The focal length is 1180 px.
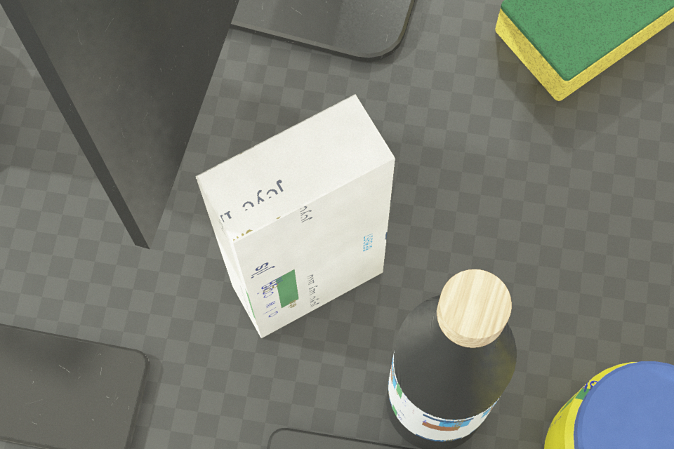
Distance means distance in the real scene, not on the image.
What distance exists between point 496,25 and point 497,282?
0.329m

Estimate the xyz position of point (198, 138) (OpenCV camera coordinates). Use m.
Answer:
(-0.091, -0.056, 0.768)

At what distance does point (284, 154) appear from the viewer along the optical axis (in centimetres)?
55.6

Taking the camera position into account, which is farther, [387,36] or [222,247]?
[387,36]

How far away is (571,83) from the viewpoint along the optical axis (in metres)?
0.753

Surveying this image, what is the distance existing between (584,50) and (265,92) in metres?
0.208

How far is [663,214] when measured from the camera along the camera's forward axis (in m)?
0.750

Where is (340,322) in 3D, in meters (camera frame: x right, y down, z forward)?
(0.002, 0.061, 0.728)

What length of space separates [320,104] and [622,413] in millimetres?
289

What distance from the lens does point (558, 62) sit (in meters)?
0.744

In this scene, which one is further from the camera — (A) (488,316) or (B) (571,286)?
(B) (571,286)

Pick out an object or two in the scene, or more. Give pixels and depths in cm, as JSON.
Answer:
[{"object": "bottle", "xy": [451, 362], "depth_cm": 53.6}]

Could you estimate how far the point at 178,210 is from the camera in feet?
2.470

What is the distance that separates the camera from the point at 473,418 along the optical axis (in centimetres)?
60.1

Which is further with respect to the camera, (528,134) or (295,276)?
(528,134)

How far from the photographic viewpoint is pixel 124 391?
0.707m

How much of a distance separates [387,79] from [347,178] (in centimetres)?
24.3

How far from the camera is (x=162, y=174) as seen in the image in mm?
587
